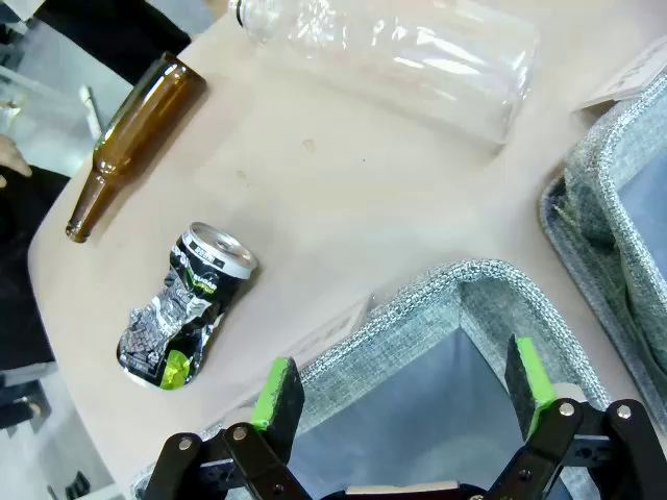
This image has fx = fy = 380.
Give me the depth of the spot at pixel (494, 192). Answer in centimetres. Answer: About 23.2 centimetres from the camera.
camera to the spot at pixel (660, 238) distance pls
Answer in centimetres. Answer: Roughly 19.0 centimetres from the viewpoint.
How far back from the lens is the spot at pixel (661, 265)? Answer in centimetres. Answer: Close to 18.8 centimetres.
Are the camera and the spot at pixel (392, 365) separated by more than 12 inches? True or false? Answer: false
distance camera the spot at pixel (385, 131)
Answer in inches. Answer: Estimated at 10.1 inches.
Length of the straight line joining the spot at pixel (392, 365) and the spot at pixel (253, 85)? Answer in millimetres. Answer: It comes to 245 millimetres.
